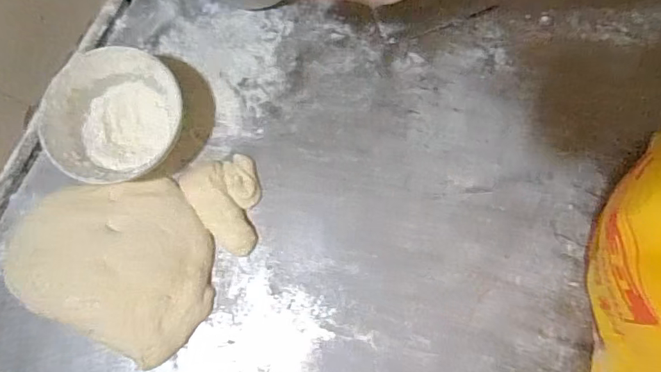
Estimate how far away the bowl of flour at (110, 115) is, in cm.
58.3
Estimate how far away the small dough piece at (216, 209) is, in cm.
58.5
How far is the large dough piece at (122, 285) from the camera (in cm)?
56.8
